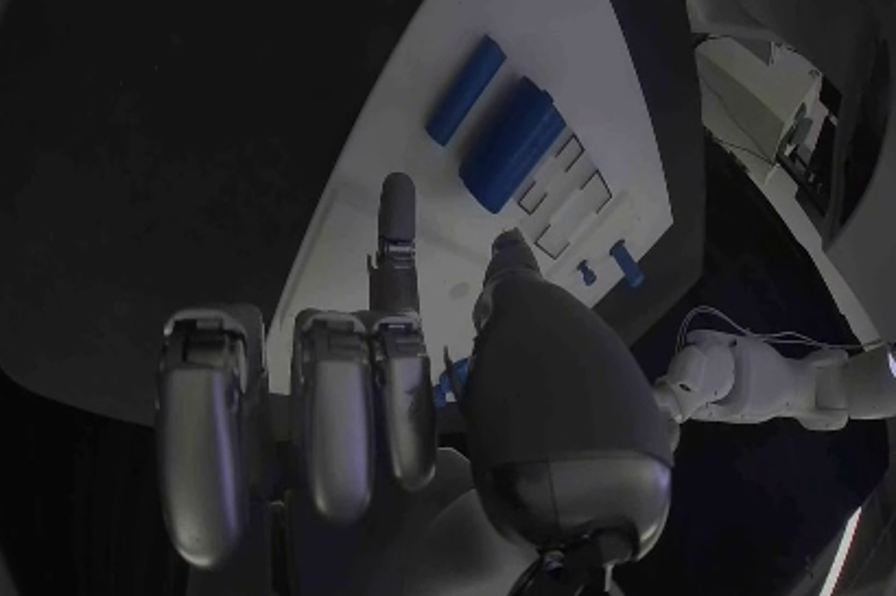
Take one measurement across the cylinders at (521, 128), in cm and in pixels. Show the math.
Actual size ≈ 5.9 cm
Endpoints: (472, 193), (548, 94)
Size in the image = √((548 − 472)² + (193 − 94)²) = 125 px
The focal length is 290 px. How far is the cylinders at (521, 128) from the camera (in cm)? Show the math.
Depth = focal length × actual size / size in the image = 290 × 5.9 / 125 = 13.7 cm
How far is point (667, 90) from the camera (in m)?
0.18
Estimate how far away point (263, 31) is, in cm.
9.7
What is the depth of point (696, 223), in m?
0.36
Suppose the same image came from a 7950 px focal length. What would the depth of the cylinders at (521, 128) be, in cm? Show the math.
Depth = focal length × actual size / size in the image = 7950 × 5.9 / 125 = 375.2 cm
